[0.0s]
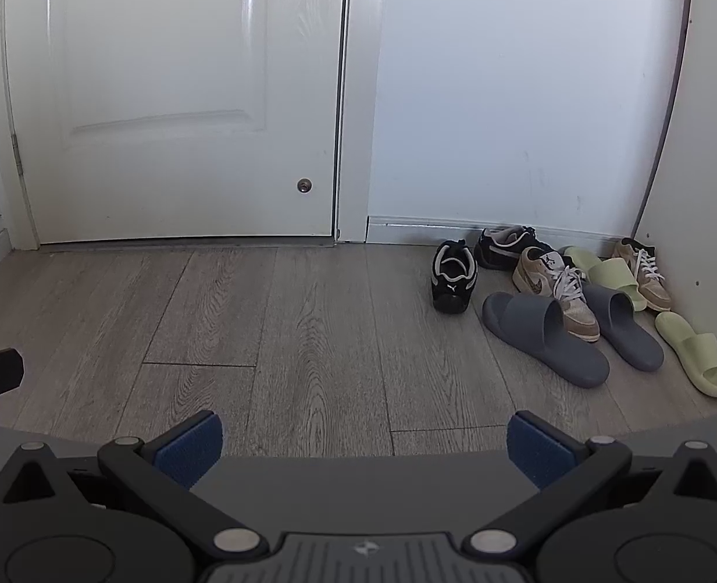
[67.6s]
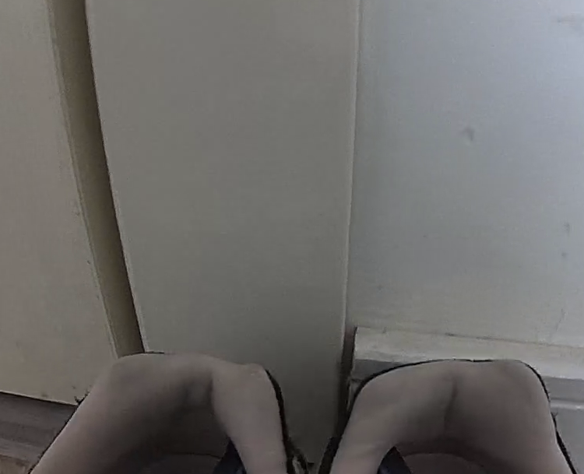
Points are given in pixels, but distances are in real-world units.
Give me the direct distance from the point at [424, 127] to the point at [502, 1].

1.7 inches

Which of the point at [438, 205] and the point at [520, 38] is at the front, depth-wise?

the point at [520, 38]

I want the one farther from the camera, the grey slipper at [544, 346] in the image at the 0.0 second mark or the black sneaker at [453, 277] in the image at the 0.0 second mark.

the black sneaker

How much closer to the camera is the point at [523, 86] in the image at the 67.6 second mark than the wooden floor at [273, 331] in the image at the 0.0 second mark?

14.0 inches

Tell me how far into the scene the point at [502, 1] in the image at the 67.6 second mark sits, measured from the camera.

5.5 inches

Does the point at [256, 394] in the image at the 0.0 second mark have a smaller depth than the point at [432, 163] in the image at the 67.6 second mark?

no

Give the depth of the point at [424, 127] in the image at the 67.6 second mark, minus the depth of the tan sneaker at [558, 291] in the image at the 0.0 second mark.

-14.3 inches

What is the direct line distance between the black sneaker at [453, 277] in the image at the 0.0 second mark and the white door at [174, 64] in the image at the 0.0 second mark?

19.7 inches

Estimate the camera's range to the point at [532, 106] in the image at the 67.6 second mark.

6.1 inches

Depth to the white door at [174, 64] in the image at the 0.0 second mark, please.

20.4 inches

